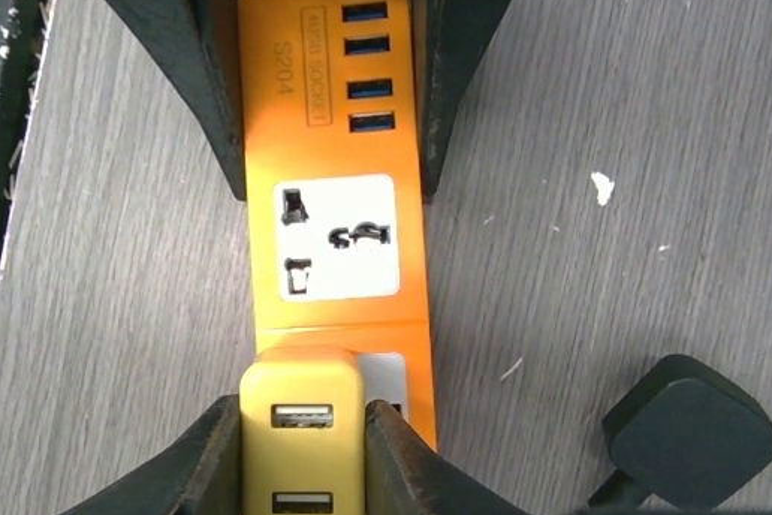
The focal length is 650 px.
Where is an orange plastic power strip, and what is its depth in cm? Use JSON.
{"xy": [323, 20], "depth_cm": 17.9}
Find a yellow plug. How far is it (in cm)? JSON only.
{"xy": [301, 398], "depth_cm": 13.0}
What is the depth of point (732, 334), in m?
0.205
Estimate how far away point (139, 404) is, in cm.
21.8
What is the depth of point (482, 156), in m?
0.208
